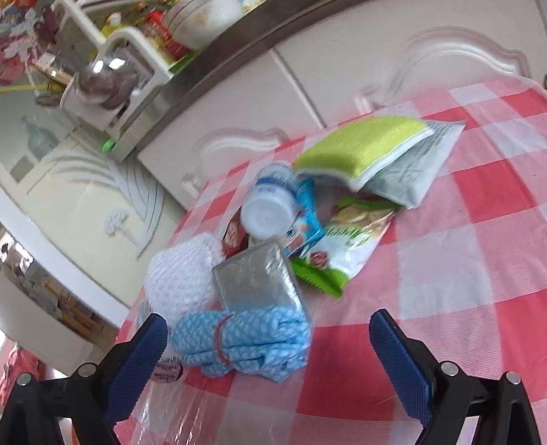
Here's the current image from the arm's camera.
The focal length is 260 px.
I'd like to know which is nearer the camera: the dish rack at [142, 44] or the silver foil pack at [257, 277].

the silver foil pack

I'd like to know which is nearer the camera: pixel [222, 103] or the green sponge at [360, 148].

the green sponge at [360, 148]

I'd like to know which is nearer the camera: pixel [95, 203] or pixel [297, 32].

pixel [297, 32]

